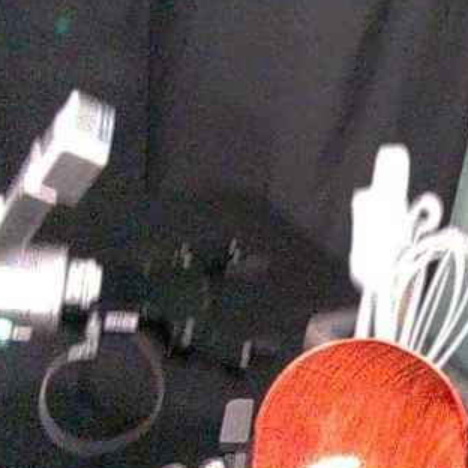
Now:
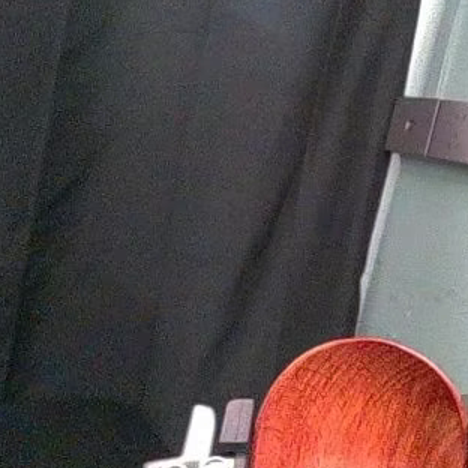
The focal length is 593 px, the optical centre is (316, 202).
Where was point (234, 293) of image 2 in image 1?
[350, 81]
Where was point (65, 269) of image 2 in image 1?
[185, 63]
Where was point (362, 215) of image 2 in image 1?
out of view
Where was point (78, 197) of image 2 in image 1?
out of view
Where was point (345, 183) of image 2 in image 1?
out of view
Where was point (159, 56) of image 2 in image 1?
out of view
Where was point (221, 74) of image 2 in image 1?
out of view
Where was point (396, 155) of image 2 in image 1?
out of view
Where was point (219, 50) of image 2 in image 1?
out of view
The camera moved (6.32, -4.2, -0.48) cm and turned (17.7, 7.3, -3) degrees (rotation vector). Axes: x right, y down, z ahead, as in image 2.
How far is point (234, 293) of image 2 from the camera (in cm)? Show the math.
Same point in image 1: (350, 81)
Lens distortion: small
Corrected for the turn = (350, 81) rotated by (-17.7, -7.3, 3) degrees = (275, 266)
Disparity in x = 275 − 234 = 41 px
Pixels from centre = 275 − 316 = -41 px
Depth = (focal length × move right − pixels from centre × move ahead) ÷ disparity = (593 × 6.32 − (-41) × (-0.48)) ÷ 41 = (3747.76 − 19.68) ÷ 41 = 3728.08 ÷ 41 = 90.9 cm
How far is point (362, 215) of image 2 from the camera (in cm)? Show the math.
Same point in image 1: out of view, so can't triangulate
Depth by eye ≈ 94.1 cm
